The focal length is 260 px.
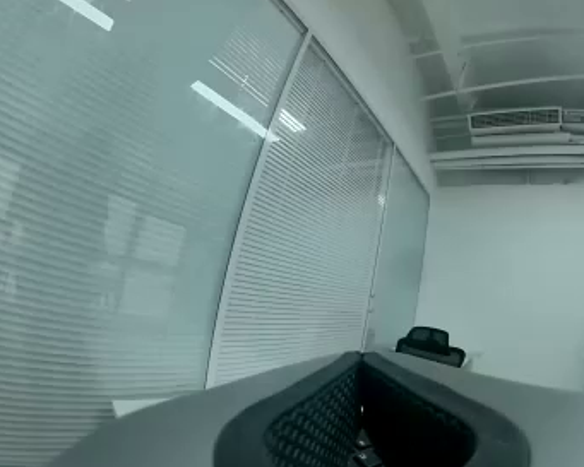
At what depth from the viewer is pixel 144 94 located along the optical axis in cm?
65.9

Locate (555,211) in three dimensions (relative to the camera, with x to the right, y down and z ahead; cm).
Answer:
(257.1, -22.2, 171.7)

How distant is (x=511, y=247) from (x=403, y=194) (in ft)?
4.22

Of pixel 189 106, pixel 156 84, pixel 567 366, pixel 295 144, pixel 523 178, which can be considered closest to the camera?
pixel 156 84

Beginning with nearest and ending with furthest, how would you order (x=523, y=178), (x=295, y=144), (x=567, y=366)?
(x=295, y=144) → (x=567, y=366) → (x=523, y=178)

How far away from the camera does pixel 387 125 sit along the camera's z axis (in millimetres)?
1647

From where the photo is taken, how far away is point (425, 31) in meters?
1.71

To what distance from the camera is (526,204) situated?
1.92 m

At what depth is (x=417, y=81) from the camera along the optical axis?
206.3 cm

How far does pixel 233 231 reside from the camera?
902mm

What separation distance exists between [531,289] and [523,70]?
2125mm

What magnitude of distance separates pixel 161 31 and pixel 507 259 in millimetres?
2868

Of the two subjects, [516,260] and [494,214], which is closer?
[516,260]

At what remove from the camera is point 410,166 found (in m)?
1.98

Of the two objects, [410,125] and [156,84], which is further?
[410,125]

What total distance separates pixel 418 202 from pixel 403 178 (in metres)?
0.43

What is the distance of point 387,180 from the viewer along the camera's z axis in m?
1.70

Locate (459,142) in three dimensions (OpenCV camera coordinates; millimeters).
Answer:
(1787, -1017, 2328)

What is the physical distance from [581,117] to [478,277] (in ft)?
6.23

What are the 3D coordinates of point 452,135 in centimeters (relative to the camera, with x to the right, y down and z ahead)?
(173.8, -111.0, 238.2)

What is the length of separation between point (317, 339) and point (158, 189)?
963 millimetres

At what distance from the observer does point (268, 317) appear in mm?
1020

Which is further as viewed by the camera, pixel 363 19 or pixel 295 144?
pixel 363 19
